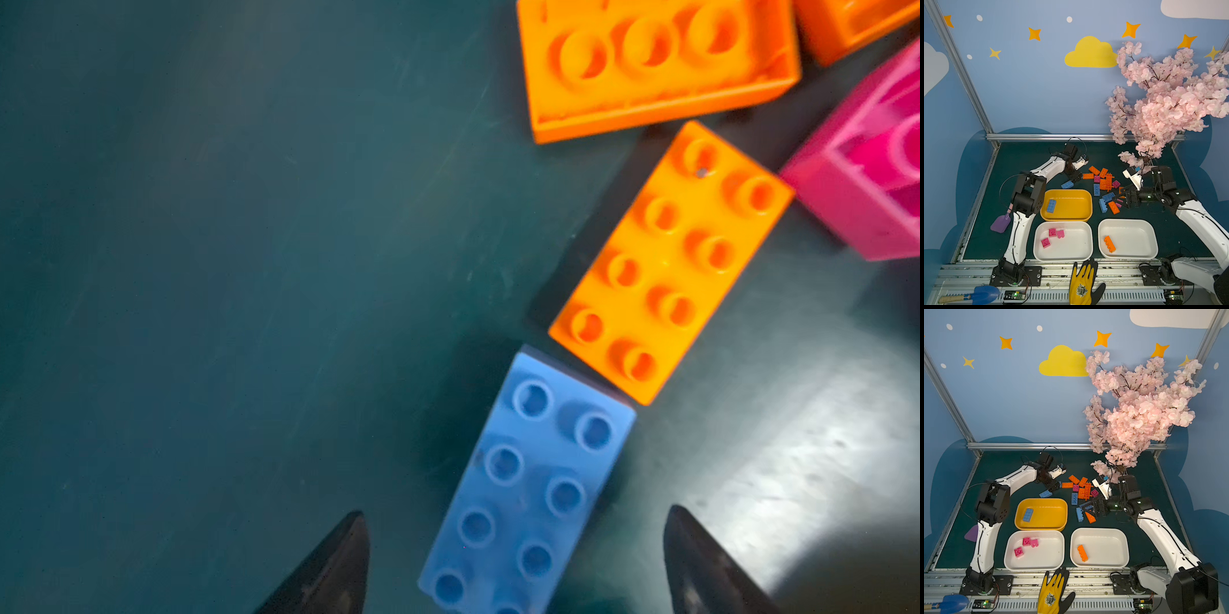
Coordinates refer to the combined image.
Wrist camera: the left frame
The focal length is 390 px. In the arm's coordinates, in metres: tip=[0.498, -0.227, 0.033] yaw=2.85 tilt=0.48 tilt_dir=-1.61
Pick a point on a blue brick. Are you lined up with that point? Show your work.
Blue brick: pixel (525, 492)
Spot straight below the gripper: (514, 505)
Error right in the picture ~ 0.002 m
Error up in the picture ~ 0.004 m
Picture right, in the arm's axes = (cos(yaw), sin(yaw)) = (cos(2.85), sin(2.85)) = (-0.958, 0.287)
Picture up, in the arm's axes = (-sin(yaw), cos(yaw)) = (-0.287, -0.958)
Move = error right * picture right + error up * picture up = 0.002 * (-0.958, 0.287) + 0.004 * (-0.287, -0.958) = (-0.003, -0.003) m
New position = tip + move = (0.498, -0.227) + (-0.003, -0.003) = (0.495, -0.230) m
Length of the move = sqrt((-0.003)**2 + (-0.003)**2) = 0.004 m
Lined up (within 0.02 m)? 0.004 < 0.02, so yes
